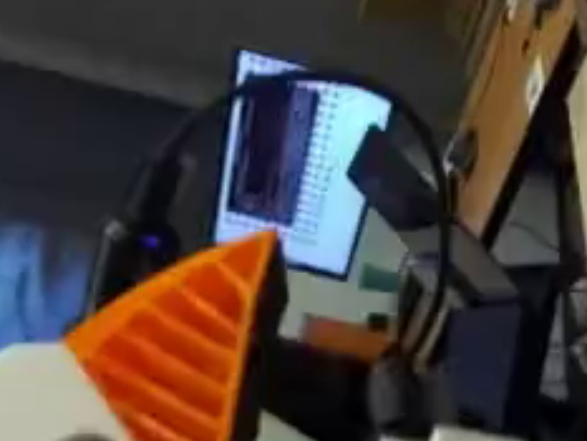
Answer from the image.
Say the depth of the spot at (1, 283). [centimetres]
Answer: 236cm
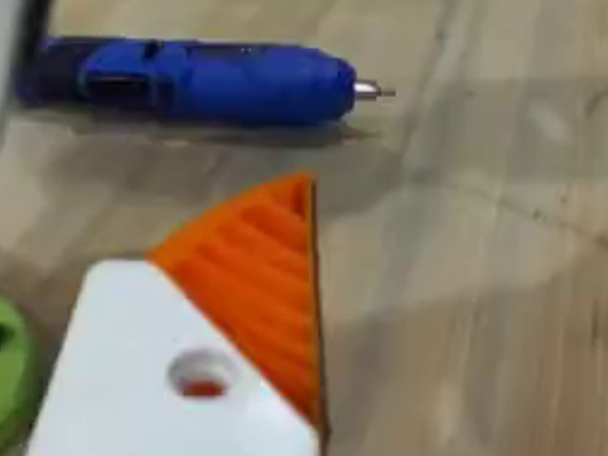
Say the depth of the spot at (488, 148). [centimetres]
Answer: 49cm
